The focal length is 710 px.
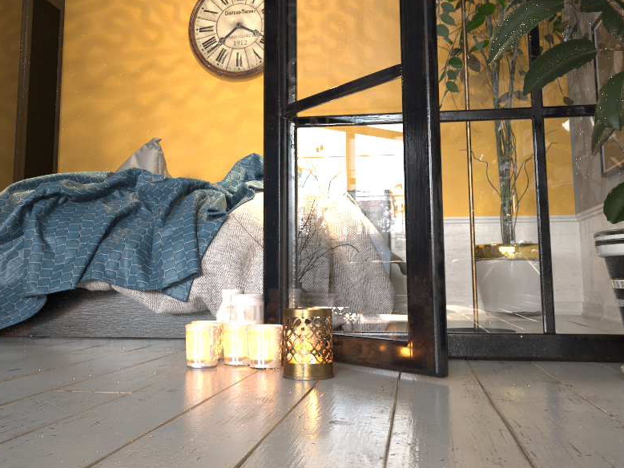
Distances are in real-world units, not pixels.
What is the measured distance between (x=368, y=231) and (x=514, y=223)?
462 mm

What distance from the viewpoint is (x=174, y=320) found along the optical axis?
248 cm

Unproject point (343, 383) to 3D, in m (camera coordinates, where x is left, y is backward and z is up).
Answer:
(-0.06, -1.42, -0.29)

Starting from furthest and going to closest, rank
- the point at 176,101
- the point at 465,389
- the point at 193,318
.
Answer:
the point at 176,101 → the point at 193,318 → the point at 465,389

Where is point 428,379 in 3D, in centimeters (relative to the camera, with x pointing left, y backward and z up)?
(-24, -148, -29)

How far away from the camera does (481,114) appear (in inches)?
74.0

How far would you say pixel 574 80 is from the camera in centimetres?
186

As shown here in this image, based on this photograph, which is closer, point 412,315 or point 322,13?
point 412,315

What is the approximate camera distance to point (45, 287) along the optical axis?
2.37m

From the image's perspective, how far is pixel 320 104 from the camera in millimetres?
1785

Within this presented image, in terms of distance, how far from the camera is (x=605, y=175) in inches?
72.2

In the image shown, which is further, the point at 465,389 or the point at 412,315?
the point at 412,315

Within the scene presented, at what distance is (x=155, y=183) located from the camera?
2.71 meters

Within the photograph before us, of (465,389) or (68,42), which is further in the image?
(68,42)

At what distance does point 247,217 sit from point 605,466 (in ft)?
5.74

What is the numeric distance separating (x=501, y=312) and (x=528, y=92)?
59cm

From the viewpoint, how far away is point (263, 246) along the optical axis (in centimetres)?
196

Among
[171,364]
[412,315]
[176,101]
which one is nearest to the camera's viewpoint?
[412,315]

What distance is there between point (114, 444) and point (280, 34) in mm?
1339

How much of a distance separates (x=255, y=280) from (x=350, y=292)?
678mm

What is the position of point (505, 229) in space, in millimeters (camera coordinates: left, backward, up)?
(-502, -1860, 13)

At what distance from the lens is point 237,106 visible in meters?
4.75

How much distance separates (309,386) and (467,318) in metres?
0.64
